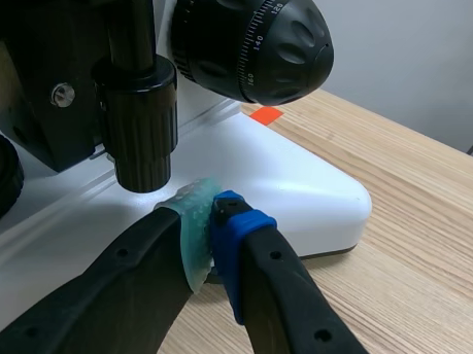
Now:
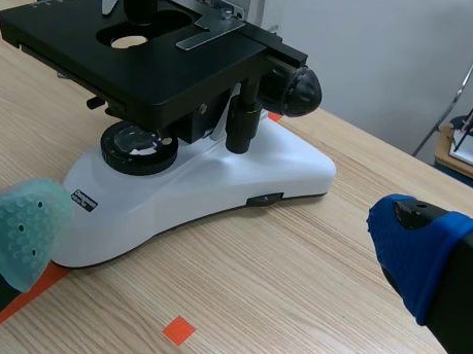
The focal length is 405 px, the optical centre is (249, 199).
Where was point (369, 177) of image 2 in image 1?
[430, 208]
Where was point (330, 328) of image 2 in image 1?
out of view
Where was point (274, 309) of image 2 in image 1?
out of view
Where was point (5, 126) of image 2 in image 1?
out of view
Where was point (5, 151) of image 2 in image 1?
out of view
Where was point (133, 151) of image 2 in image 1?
out of view
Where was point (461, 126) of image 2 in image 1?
out of view
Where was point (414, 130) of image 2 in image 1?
[465, 128]
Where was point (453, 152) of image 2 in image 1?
out of view
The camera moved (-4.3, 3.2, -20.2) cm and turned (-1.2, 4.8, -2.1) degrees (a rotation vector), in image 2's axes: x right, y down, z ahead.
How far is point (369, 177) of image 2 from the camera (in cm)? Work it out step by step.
Same point in image 1: (430, 208)
Lens distortion: small
With the camera's turn undone = (430, 208) rotated by (1.2, -4.8, 2.1) degrees = (390, 205)
Shift in y = 205 - 177 = 28 px
Pixels from centre = 205 - 199 = 6 px
Depth = (focal length · move down - pixels from centre · move ahead) / shift = (405 · 3.2 - 6 · (-20.2)) / 28 = (1296 - (-121.2)) / 28 = 1417.2 / 28 = 50.6 cm
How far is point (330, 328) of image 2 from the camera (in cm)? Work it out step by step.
Same point in image 1: out of view, so can't triangulate
Estimated depth ≈ 34.9 cm
